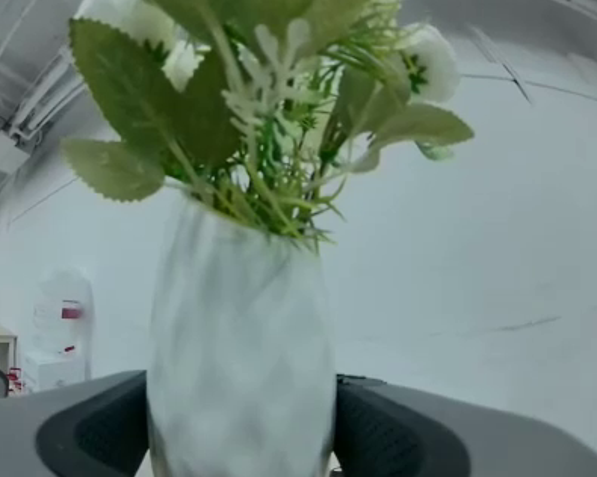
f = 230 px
Point x=46, y=177 appears at a camera distance of 182.6 cm.
Point x=129, y=366 has a depth from the camera of 89.3 cm.
The depth of point x=73, y=361 is 84.5 cm.
Point x=431, y=382 has a depth from the camera of 71.8 cm.
Point x=103, y=316 sits 102.9 cm from the camera.
In the real scene, point x=103, y=316 and point x=129, y=366 are separated by 39.6 cm, point to point.
